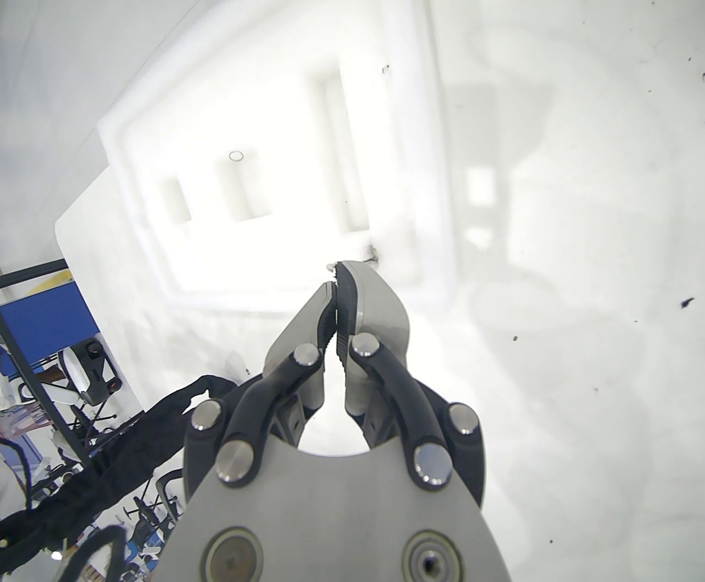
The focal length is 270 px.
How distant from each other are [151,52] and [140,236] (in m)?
1.324

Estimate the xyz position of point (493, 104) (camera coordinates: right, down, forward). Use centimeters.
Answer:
(8.4, -9.8, 13.8)

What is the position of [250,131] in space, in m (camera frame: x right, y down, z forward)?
(-0.065, -0.104, 0.179)

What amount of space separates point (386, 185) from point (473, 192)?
0.057 m

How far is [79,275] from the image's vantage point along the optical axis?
0.510 metres

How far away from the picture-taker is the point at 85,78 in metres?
1.298

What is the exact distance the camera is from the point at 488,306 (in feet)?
0.584

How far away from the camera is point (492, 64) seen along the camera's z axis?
0.430 ft

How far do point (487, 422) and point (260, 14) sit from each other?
1.078 ft

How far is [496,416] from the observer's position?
0.204m

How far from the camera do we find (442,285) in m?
0.147

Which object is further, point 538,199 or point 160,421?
point 160,421

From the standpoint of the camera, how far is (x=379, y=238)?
163 millimetres

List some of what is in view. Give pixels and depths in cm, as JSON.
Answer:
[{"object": "foam tray", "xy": [419, 166], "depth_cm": 13.4}]

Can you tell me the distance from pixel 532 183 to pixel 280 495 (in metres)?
0.181

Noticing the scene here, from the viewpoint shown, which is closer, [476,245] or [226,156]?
[476,245]

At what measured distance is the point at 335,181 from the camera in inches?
6.56

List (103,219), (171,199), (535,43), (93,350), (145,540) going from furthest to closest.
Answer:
(145,540)
(93,350)
(103,219)
(171,199)
(535,43)
